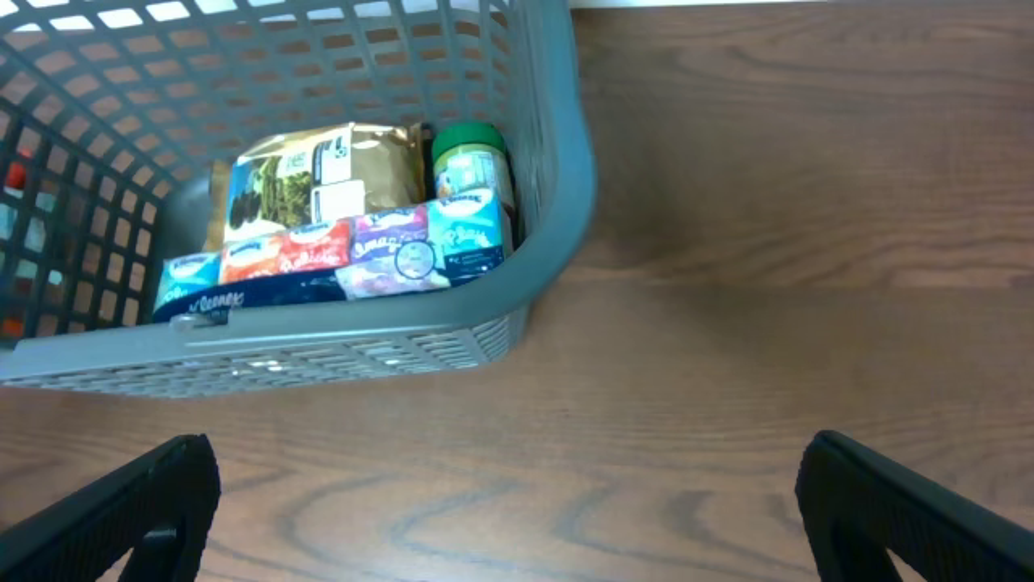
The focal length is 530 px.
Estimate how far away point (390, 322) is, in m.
0.20
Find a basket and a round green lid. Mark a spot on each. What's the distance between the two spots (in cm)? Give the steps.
Basket: pixel (149, 86), depth ≈ 42.8 cm
Round green lid: pixel (472, 131), depth ≈ 44.8 cm
Gap across the image ≈ 26.8 cm
Depth gap = 44.8 - 42.8 = 2.0 cm
Distance = √(gap across the image² + depth gap²) = √(26.8² + 2.0²) = 26.9 cm
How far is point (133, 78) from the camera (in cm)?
41.8
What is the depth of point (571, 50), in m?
0.24
